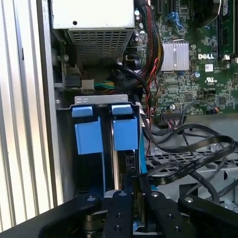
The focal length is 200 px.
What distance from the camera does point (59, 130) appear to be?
0.156 meters

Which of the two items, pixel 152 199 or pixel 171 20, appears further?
pixel 171 20

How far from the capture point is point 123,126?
6.53 inches

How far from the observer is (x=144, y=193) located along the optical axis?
0.373 feet

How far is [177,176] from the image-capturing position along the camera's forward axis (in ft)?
0.645

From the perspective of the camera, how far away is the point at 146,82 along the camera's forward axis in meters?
0.244

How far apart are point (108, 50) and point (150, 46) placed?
5.5 centimetres

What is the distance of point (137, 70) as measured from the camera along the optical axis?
26.5cm

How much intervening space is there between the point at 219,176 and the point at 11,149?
299 millimetres

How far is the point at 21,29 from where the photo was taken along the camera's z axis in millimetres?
292

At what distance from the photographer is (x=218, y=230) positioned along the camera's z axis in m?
0.085

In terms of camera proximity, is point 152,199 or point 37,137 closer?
point 152,199

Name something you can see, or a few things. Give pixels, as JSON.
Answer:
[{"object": "flat black disk wire", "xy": [197, 165]}]

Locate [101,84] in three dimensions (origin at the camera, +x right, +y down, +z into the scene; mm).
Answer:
(-20, -40, 227)

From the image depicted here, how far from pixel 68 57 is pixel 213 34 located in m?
0.246

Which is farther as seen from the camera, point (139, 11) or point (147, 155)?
point (147, 155)

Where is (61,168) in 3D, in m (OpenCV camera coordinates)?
(-0.046, 0.041, 0.159)
